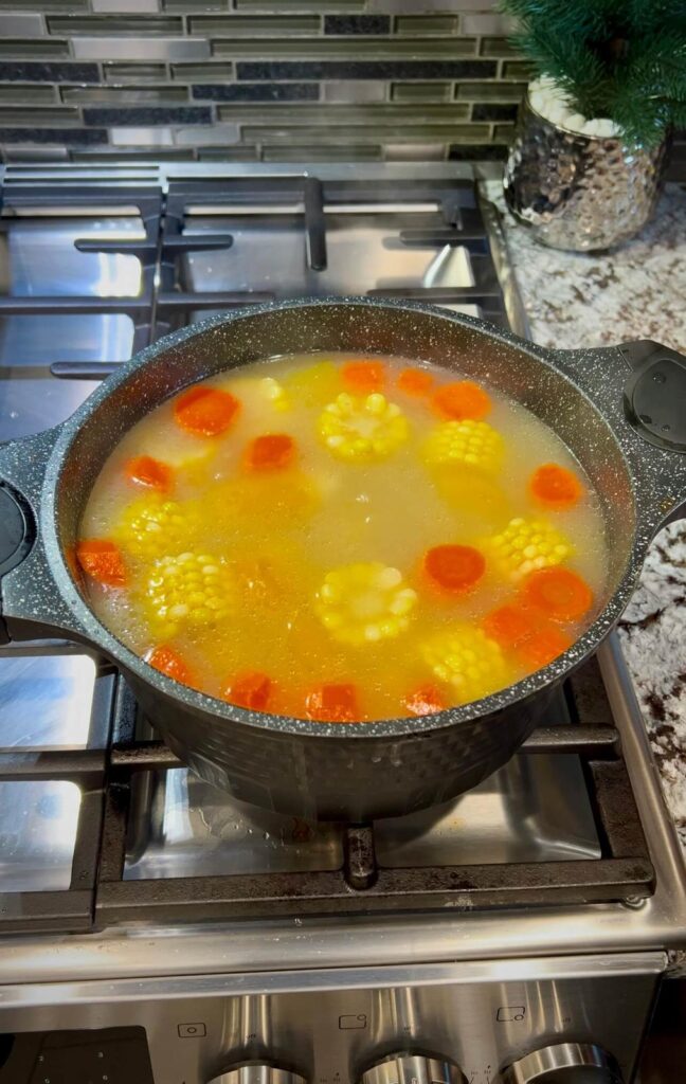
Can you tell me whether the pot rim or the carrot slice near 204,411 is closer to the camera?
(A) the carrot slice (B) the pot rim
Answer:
B
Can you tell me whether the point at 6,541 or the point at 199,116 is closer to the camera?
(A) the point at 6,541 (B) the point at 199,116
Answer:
A
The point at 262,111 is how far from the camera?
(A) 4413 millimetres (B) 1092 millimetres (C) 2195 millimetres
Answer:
B
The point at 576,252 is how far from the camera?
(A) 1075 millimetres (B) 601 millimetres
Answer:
A
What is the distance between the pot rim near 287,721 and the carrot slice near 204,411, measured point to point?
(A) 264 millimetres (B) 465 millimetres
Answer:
A
